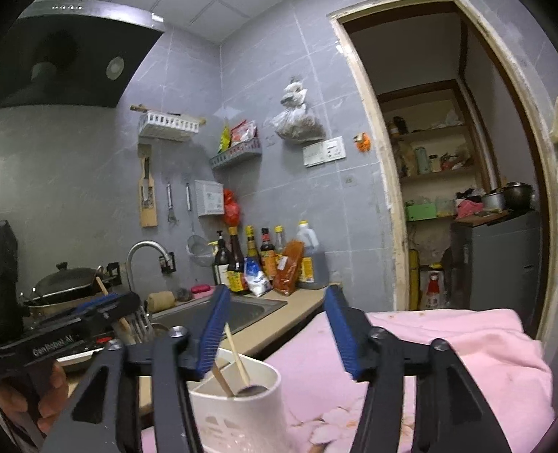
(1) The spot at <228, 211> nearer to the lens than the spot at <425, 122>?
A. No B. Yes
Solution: B
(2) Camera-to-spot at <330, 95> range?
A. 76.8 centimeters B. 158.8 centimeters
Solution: A
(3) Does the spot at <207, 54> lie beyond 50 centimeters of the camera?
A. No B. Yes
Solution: B
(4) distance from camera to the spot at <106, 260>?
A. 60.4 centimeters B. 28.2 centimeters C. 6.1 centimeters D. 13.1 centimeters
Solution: A
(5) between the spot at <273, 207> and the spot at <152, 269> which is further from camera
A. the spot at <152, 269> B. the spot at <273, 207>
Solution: B
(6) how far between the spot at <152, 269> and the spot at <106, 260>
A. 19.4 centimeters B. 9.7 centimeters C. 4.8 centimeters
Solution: A
